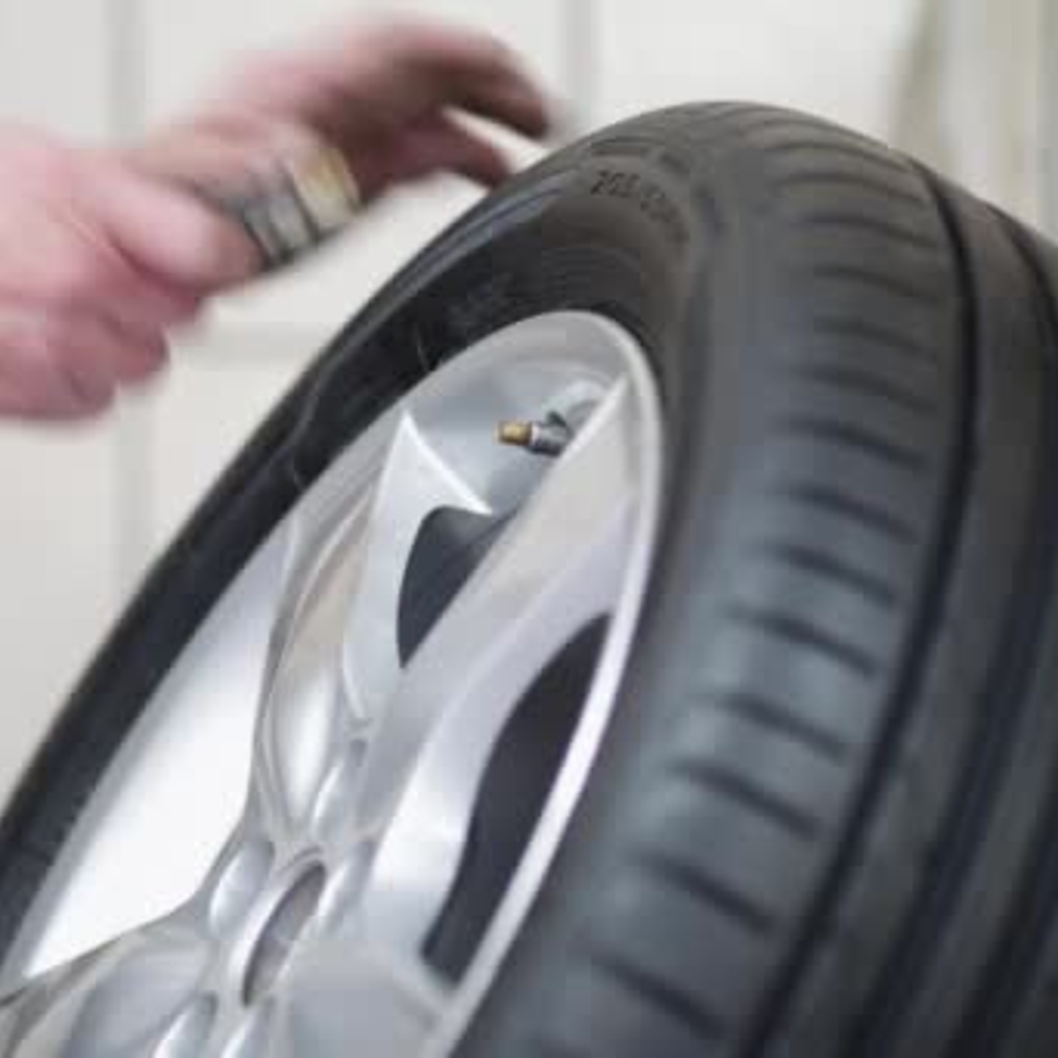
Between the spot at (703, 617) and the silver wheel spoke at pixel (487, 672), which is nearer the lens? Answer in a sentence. The spot at (703, 617) is the nearer one.
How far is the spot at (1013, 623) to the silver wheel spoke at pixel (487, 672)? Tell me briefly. Best guess: 17.7 cm.
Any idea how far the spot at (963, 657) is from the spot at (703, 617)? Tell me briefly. About 5.8 cm apart.
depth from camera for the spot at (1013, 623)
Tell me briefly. Looks like 60.6 cm.
